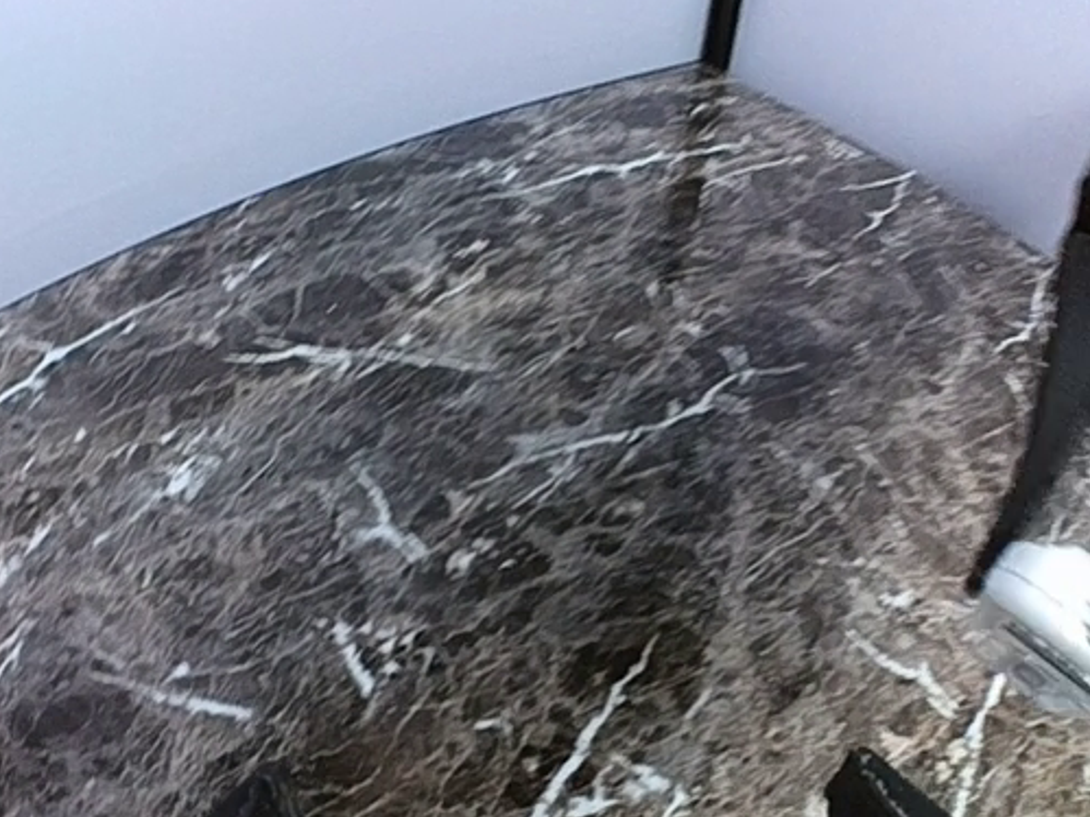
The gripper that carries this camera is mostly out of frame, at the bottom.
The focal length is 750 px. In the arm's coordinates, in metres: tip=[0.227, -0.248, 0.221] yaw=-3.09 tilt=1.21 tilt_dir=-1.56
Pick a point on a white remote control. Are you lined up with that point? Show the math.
White remote control: pixel (1077, 636)
Where the gripper would land, going straight down: below the image
Gap right in the image ≈ 0.090 m
Gap up in the image ≈ 0.017 m
Image right, in the arm's axes = (cos(yaw), sin(yaw)) = (cos(-3.09), sin(-3.09)) = (-0.999, -0.052)
Image up, in the arm's axes = (-sin(yaw), cos(yaw)) = (0.052, -0.999)
Move = gap right × image right + gap up × image up = 0.090 × (-0.999, -0.052) + 0.017 × (0.052, -0.999) = (-0.089, -0.022) m
Target = tip + move = (0.227, -0.248) + (-0.089, -0.022) = (0.138, -0.270) m
Distance to move = √((-0.089)² + (-0.022)²) = 0.092 m
Lined up (within 0.02 m)? 0.092 ≥ 0.02, so no
